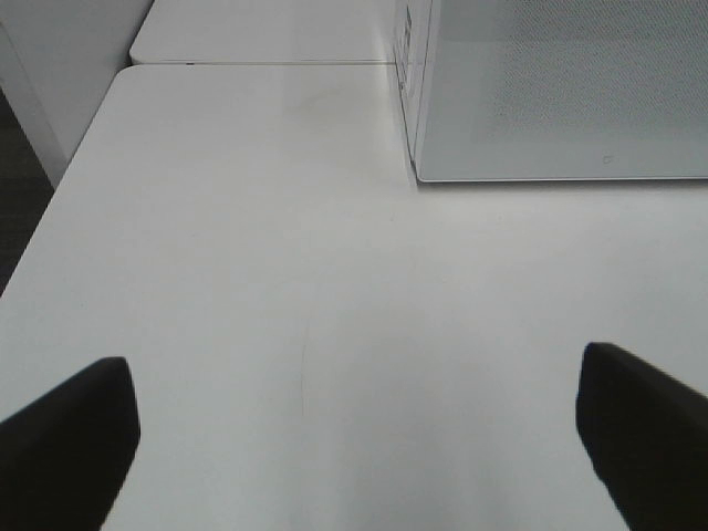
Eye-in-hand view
Point x=529, y=55 from point x=614, y=211, distance (centimetres)?
=> 18.6
Give me the direct distance from point x=690, y=447 to point x=120, y=83. Report lengths in centimetres.
=> 71.6
depth of point x=289, y=214
Report lengths in centimetres.
=> 52.1
I'd like the distance from the camera to point x=251, y=477. Report lengths in centimetres.
=> 35.3
Which is closer: point x=529, y=55, point x=614, y=211?
=> point x=529, y=55
I wonder if point x=690, y=447 is further away from the camera than point x=556, y=299. (Y/N)
=> N
Report the point-to-point distance between point x=251, y=477 and point x=556, y=299. Report lengths in centimetres.
=> 27.5
